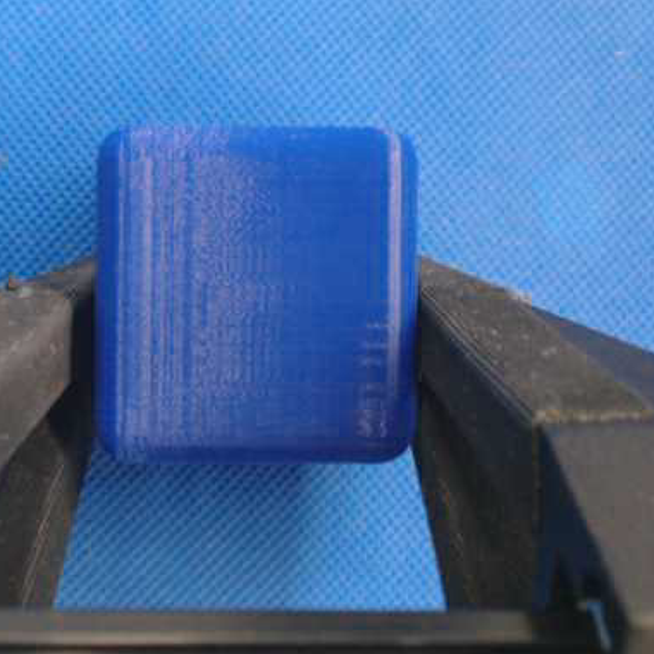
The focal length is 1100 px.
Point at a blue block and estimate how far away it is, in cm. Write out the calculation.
Pixel: (259, 279)
Opposite edges: (256, 129), (256, 460)
Size in pixels = 460 - 129 = 331 px
True size: about 4.0 cm
Depth = focal length * true size / size in pixels = 1100 * 4.0 / 331 = 13.3 cm
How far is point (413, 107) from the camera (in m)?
0.182
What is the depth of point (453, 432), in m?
0.135
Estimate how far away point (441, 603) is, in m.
0.181
